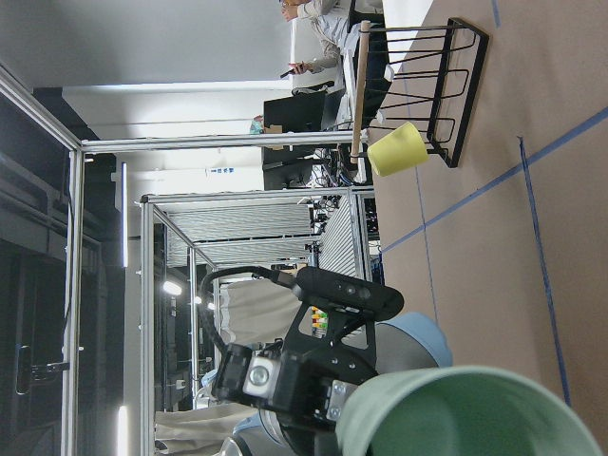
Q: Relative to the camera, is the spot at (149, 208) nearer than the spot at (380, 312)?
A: No.
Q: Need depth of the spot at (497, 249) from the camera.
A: 26.6 inches.
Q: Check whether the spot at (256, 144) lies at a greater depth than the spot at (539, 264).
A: Yes.
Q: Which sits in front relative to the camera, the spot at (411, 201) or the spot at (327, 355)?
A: The spot at (327, 355).
